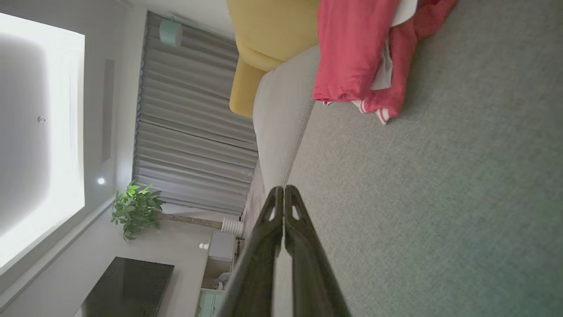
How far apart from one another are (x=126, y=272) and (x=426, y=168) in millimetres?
3259

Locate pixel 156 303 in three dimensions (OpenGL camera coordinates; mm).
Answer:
(-1350, -1371, -2294)

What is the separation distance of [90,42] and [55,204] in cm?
203.7

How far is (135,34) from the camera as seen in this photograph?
9.827ft

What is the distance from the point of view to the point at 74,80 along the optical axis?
2.350 meters

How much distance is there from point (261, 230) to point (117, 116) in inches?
168.84

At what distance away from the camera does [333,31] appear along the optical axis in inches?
8.77

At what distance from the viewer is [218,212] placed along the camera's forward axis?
430.3cm

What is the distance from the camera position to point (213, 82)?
11.232 ft

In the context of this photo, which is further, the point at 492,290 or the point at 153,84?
the point at 153,84

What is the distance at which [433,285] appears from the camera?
124 mm

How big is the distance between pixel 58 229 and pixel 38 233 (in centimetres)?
24.9

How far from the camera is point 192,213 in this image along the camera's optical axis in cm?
407.0

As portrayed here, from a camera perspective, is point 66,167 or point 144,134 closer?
point 66,167

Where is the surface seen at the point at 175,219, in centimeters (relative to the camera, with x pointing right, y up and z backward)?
(-167.9, -69.2, -341.6)

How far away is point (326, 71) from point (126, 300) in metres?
2.969

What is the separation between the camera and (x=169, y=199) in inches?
160.49

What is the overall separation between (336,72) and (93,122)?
3.776 m

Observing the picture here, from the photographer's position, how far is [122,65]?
311.4 centimetres

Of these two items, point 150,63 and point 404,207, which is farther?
point 150,63

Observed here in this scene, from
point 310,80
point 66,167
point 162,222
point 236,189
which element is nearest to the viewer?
point 310,80

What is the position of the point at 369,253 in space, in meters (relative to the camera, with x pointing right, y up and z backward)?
(0.070, -0.062, -0.172)

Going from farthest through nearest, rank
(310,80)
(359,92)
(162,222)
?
(162,222) → (310,80) → (359,92)
